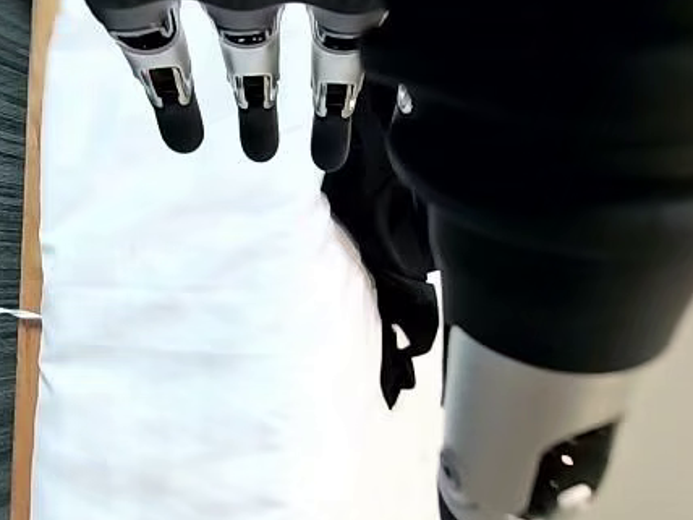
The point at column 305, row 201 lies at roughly 370 mm from the camera.
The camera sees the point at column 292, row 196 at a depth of 366 mm.
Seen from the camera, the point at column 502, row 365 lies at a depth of 70 mm.
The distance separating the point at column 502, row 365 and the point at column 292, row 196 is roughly 308 mm.
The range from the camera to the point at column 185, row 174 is 368 mm.
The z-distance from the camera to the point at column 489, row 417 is 76 mm.
